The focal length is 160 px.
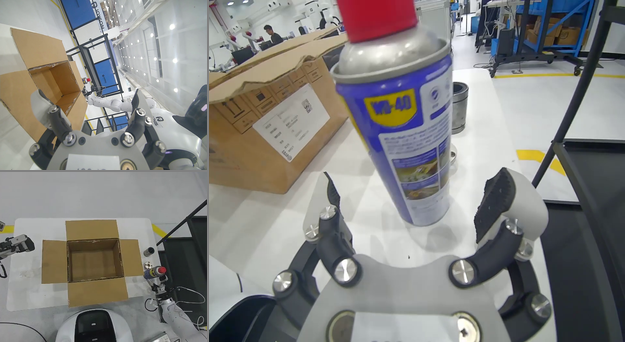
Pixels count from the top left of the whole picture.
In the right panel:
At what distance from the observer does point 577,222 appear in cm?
61.1

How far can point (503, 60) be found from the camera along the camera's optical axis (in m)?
1.937

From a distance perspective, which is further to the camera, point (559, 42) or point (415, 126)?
point (559, 42)

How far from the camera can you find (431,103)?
2.93 inches

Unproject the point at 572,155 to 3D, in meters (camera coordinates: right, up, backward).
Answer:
(0.488, 0.029, -0.437)

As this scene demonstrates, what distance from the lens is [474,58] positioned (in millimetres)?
2626

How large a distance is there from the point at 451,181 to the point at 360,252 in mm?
135

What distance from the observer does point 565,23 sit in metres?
1.818

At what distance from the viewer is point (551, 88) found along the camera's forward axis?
152.2 centimetres

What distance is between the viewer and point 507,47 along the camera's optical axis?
1857 millimetres

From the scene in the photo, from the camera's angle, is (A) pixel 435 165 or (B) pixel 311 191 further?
(B) pixel 311 191

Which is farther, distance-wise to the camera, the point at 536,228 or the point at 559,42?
the point at 559,42

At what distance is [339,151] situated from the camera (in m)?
0.293

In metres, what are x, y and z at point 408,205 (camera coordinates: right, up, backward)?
(-0.004, -0.035, -0.137)

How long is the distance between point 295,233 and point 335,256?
18.0 cm

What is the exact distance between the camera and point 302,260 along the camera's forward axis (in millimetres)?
72

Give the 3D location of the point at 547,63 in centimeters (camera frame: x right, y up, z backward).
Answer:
(189.3, 144.1, -199.5)

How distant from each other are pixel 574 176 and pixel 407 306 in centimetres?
54.3

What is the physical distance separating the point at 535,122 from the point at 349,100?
1.565 metres

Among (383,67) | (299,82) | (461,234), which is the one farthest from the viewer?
(299,82)

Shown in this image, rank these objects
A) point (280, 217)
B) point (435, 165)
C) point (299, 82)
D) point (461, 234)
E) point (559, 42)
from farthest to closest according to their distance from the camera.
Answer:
point (559, 42)
point (299, 82)
point (280, 217)
point (461, 234)
point (435, 165)

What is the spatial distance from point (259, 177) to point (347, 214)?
5.75 inches

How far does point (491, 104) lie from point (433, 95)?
0.967 feet
